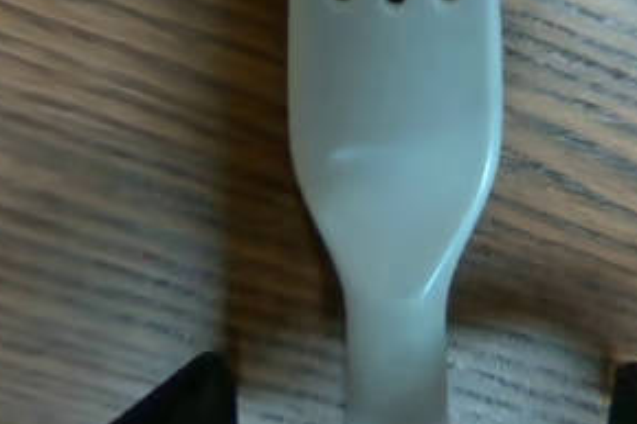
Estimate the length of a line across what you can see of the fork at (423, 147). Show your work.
True size ≈ 2.6 cm
Endpoints: (293, 147), (499, 147)
Size in the image = 499 - 293 = 206 px
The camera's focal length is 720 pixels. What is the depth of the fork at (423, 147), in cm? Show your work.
Depth = focal length · true size / size in the image = 720 · 2.6 / 206 = 9.1 cm
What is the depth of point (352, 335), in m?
0.093
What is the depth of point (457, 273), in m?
0.096
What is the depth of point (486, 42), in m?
0.086
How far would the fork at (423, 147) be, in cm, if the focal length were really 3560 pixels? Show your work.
Depth = focal length · true size / size in the image = 3560 · 2.6 / 206 = 44.9 cm
